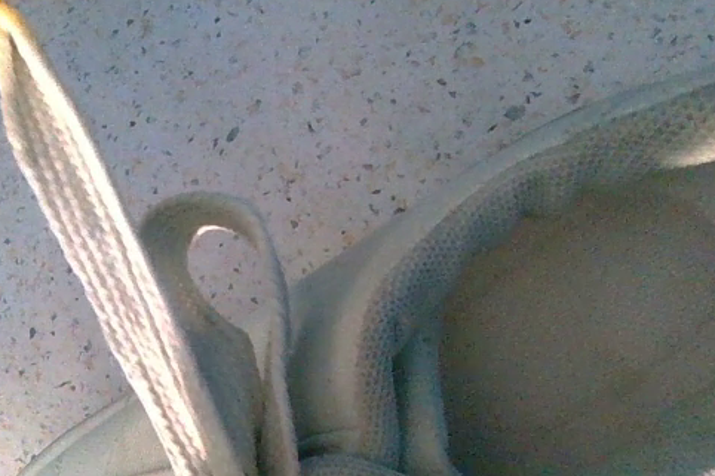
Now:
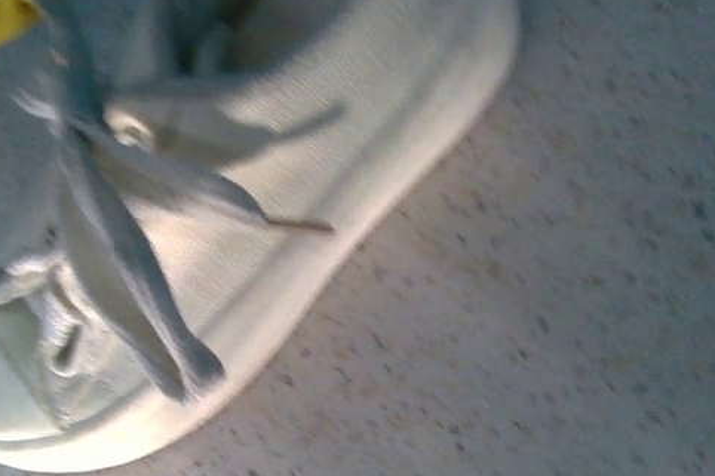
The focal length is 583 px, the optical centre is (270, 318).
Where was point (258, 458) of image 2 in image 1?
out of view
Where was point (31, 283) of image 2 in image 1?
out of view
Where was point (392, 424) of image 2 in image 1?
out of view
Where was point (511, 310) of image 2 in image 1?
out of view
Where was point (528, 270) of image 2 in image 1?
out of view
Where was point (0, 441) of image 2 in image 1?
out of view
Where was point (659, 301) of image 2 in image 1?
out of view
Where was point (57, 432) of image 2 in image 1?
out of view
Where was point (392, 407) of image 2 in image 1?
out of view
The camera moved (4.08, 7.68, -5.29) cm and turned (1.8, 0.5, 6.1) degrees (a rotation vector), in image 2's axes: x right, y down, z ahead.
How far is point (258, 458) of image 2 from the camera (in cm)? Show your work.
In image 1: out of view, so can't triangulate
Depth by eye ≈ 21.0 cm
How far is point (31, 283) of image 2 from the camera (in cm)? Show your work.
In image 1: out of view, so can't triangulate
Depth by eye ≈ 18.5 cm
